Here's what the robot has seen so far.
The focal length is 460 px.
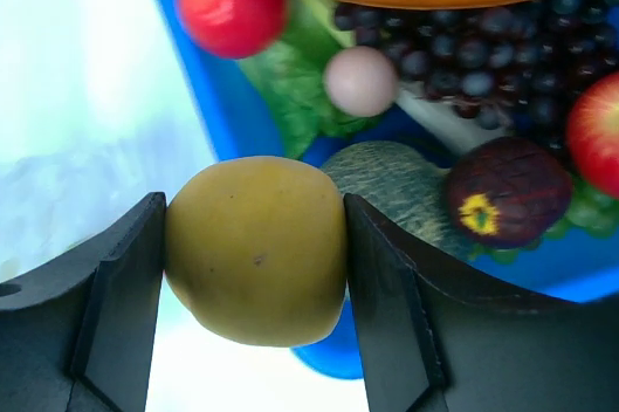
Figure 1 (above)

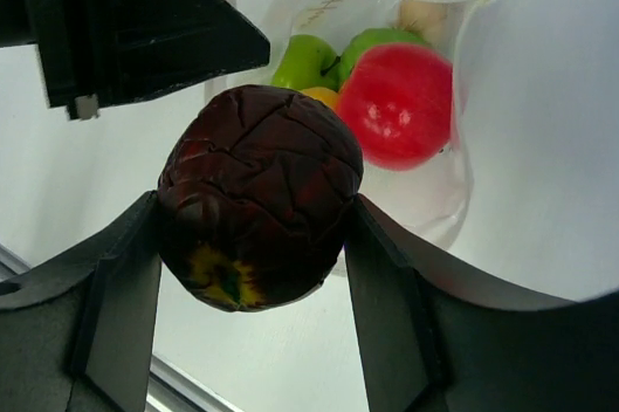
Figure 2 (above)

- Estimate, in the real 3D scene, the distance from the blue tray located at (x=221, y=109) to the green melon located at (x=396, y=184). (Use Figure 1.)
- It comes to 13.2 cm.
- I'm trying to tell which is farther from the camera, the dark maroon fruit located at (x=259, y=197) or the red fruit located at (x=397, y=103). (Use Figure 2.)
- The red fruit is the farther one.
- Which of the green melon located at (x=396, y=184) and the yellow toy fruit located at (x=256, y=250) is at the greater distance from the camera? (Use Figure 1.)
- The green melon lies farther out.
